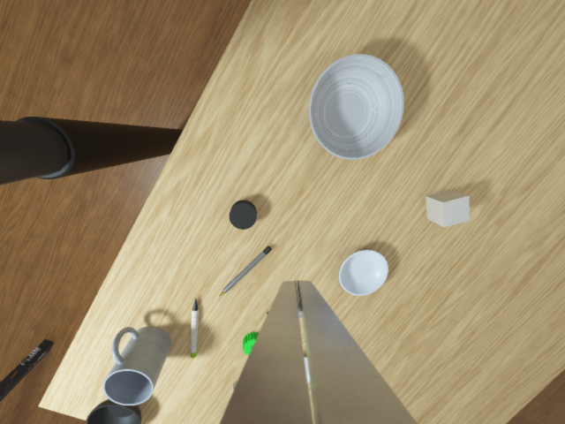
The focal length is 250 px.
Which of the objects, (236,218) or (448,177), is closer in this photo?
(236,218)

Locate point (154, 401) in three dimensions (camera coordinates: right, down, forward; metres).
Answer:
(-0.277, 0.412, 0.549)

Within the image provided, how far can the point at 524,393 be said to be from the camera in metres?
0.666

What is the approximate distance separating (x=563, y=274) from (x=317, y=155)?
62.7 cm

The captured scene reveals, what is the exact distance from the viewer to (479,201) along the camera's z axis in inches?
19.23

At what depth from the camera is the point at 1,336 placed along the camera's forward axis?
1.265m

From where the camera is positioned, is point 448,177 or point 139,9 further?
point 139,9

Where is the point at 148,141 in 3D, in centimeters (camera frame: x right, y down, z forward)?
(-33.8, -17.7, 63.8)

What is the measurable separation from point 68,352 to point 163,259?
27.8cm

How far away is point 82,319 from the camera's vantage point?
128.3 cm

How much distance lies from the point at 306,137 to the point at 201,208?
0.216m

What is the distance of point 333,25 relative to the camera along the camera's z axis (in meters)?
0.378

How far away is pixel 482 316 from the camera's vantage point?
0.574 metres

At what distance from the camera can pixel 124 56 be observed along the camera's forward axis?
0.979 m

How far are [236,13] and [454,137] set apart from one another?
957 mm

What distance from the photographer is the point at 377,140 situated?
0.405 metres

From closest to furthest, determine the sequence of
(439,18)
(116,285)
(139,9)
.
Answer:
(439,18) → (116,285) → (139,9)
